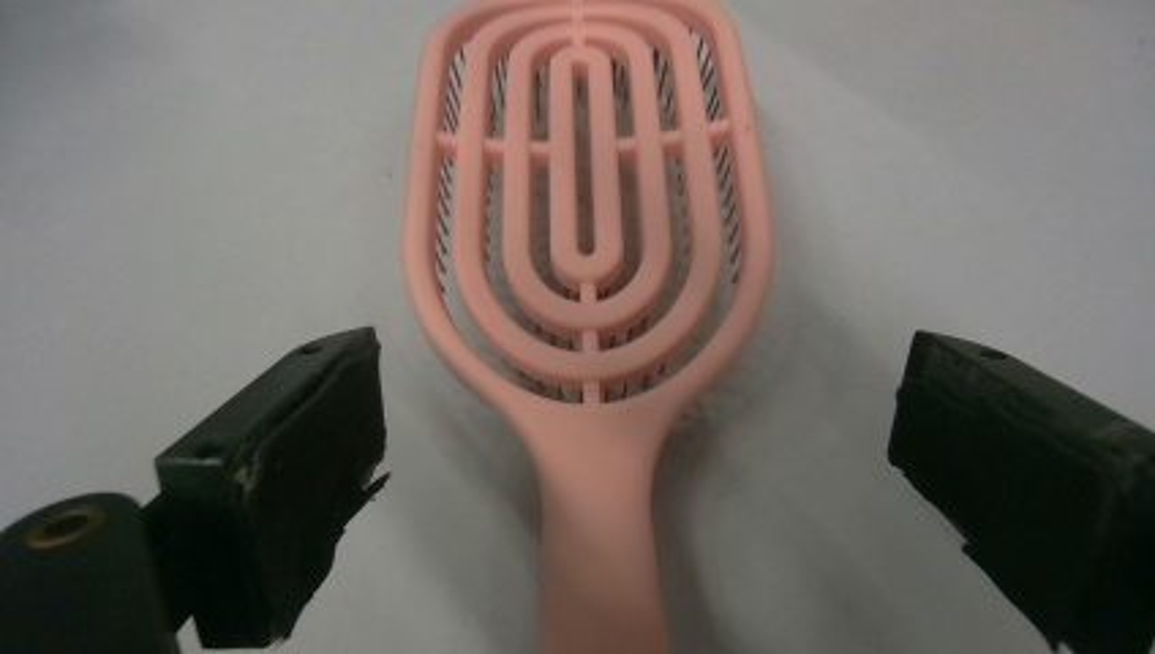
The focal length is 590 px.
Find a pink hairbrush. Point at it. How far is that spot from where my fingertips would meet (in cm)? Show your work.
Where the fingertips would meet: pixel (623, 360), depth ≈ 11.2 cm
Pink hairbrush: pixel (587, 230), depth ≈ 13.0 cm
Forward = object depth - fingertip depth = 13.0 - 11.2 = 1.8 cm
Right of the fingertips ≈ -0.7 cm
Down from the fingertips ≈ -2.7 cm
Straight-line distance = √(forward² + right² + down²) = √(1.8² + (-0.7)² + (-2.7)²) = 3.3 cm
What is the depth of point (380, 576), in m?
0.13
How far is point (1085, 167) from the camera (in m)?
0.15
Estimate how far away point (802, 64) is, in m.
0.17
